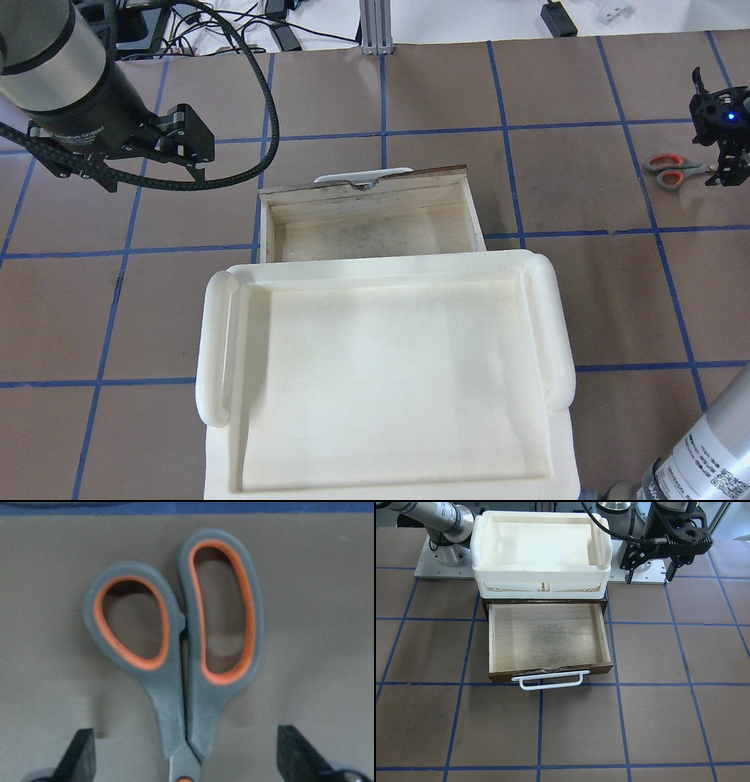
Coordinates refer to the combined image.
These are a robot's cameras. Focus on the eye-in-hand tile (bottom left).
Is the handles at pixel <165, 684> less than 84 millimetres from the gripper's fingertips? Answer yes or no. Yes
